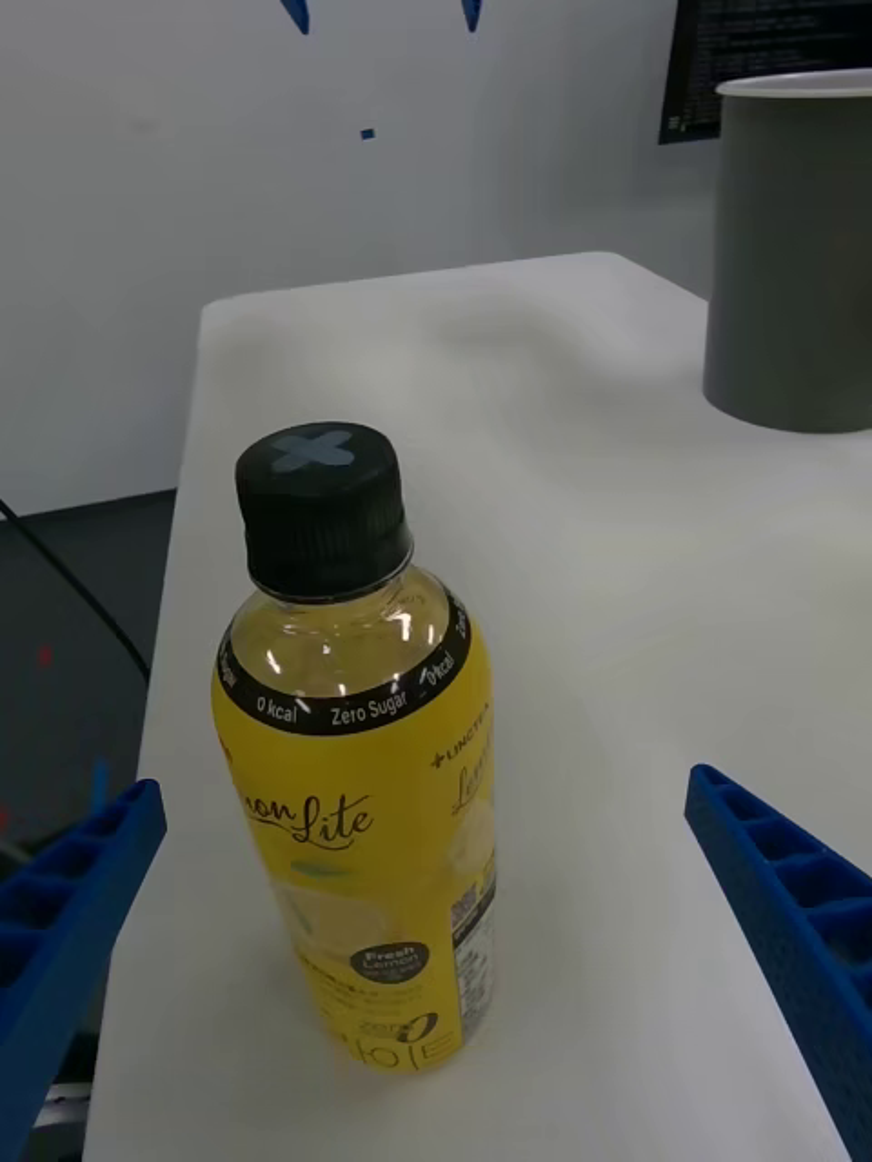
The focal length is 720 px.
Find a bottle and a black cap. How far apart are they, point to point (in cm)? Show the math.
Bottle: at (355, 723), depth ≈ 13.5 cm
Black cap: at (307, 511), depth ≈ 12.1 cm
Offset in the image plane ≈ 3.9 cm
Depth offset = 13.5 - 12.1 = 1.4 cm
Straight-line distance = √(offset in the image plane² + depth offset²) = √(3.9² + 1.4²) = 4.1 cm
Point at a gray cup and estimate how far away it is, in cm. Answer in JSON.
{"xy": [791, 300], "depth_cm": 51.1}
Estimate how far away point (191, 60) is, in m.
1.48
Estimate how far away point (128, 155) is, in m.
1.55
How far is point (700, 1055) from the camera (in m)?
0.23
